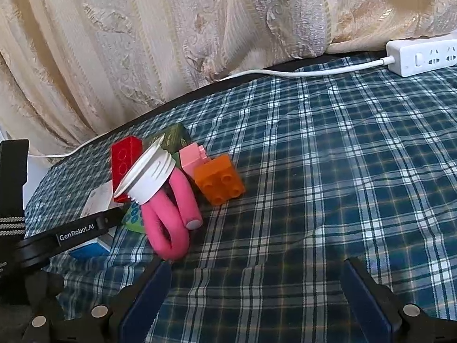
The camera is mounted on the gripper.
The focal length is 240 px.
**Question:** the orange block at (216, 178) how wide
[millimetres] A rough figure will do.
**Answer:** Approximately 30 mm.

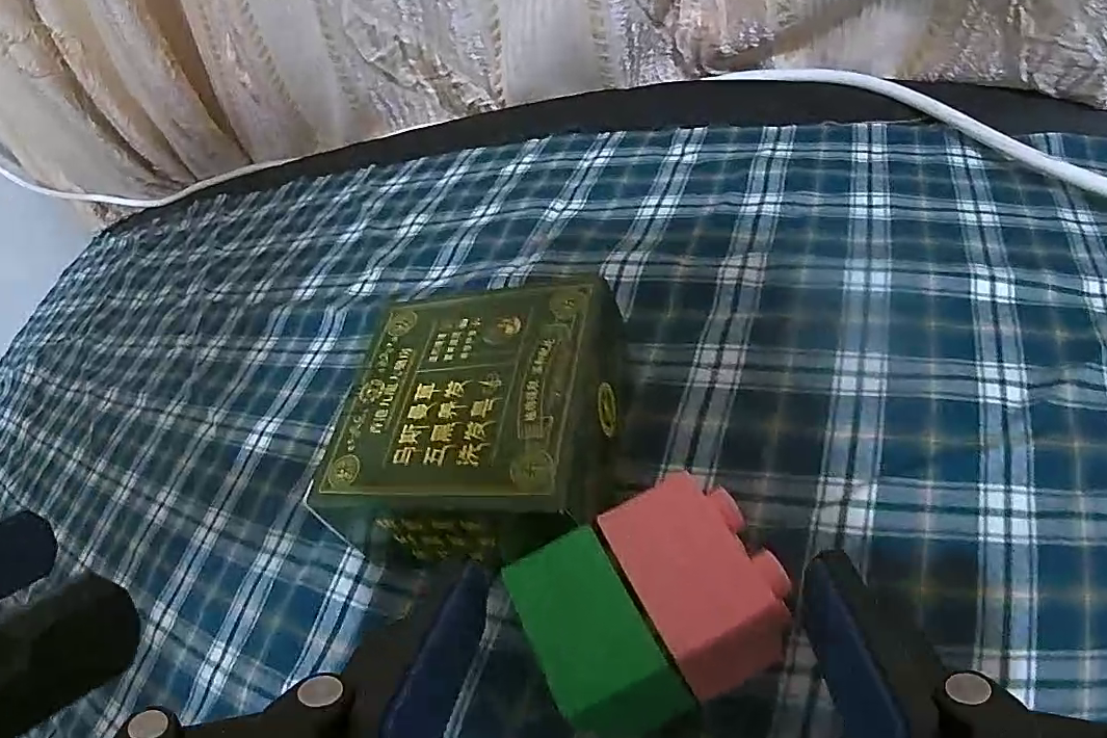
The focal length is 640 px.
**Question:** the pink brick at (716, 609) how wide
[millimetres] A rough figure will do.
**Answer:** Approximately 19 mm.

